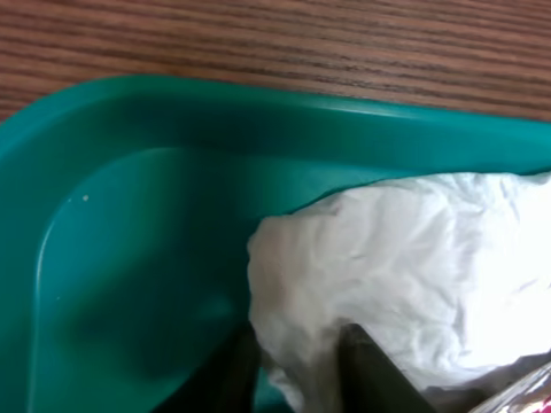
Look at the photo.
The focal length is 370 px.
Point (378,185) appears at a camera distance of 0.096 m.
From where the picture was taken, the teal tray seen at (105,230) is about 0.099 m away.
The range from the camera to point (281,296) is 0.091 m.
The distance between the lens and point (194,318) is 0.102 m.
